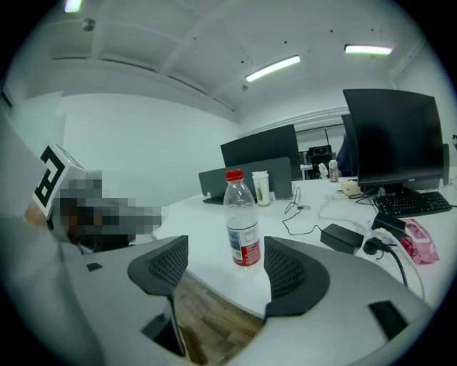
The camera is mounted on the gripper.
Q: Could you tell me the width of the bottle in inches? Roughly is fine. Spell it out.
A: Two inches.
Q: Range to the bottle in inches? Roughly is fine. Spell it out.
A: Seven inches.
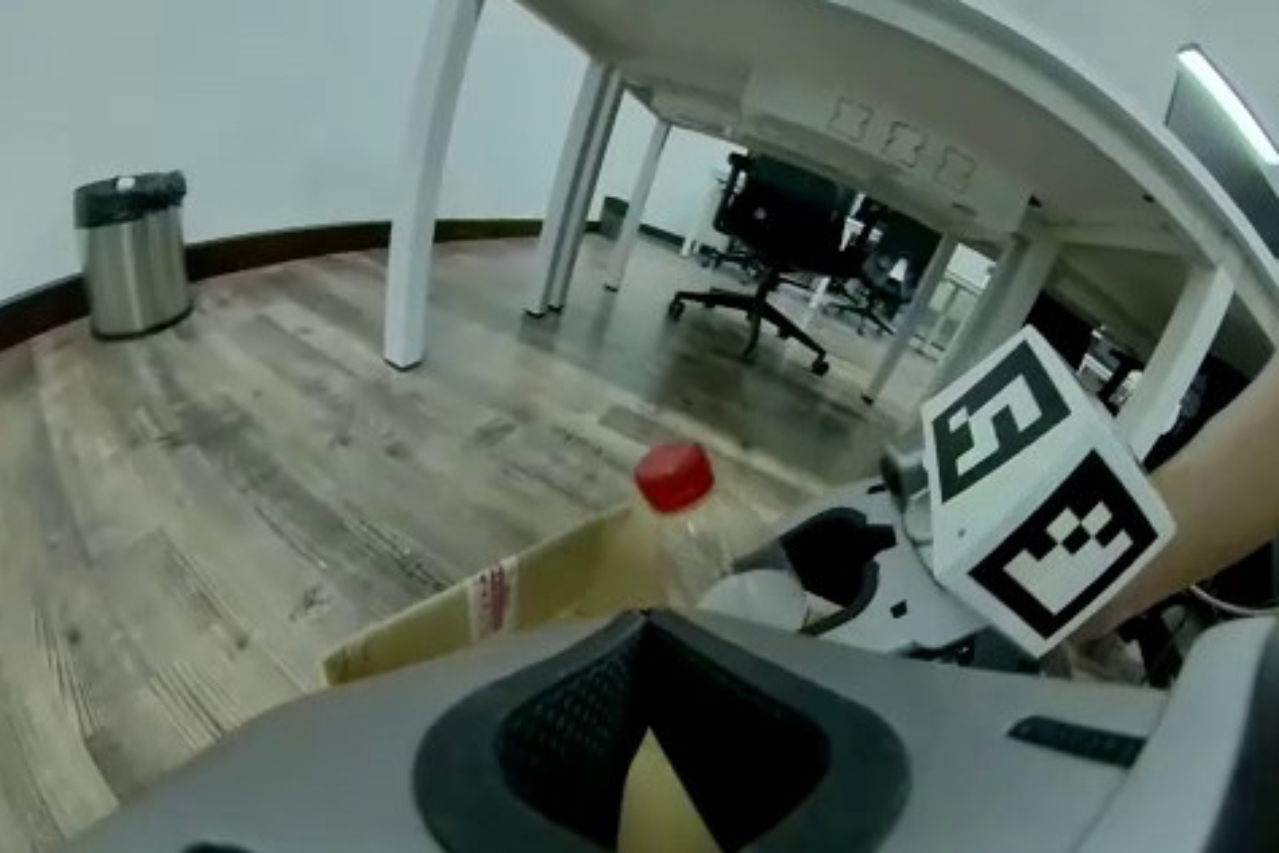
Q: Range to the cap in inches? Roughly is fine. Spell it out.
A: Six inches.
